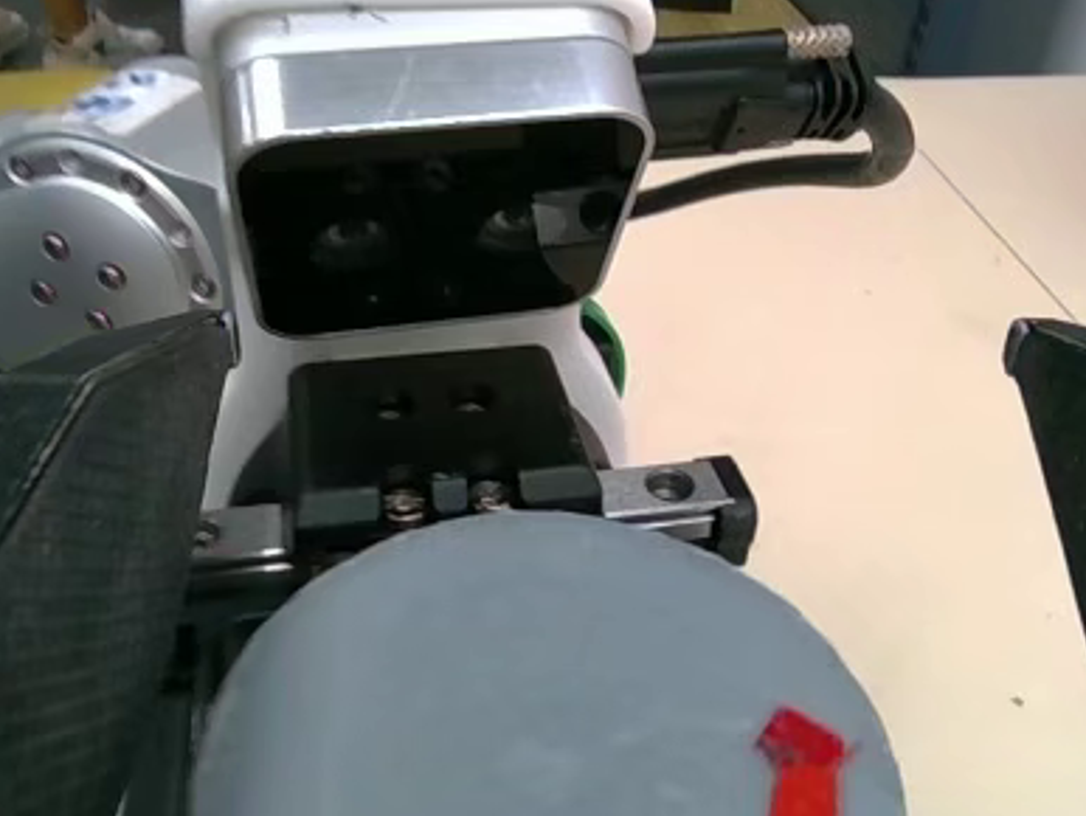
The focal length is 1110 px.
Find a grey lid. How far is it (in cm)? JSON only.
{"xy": [485, 778], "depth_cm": 6.9}
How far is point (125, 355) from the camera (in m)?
0.079
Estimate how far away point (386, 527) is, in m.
0.122
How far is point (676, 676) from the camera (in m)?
0.076
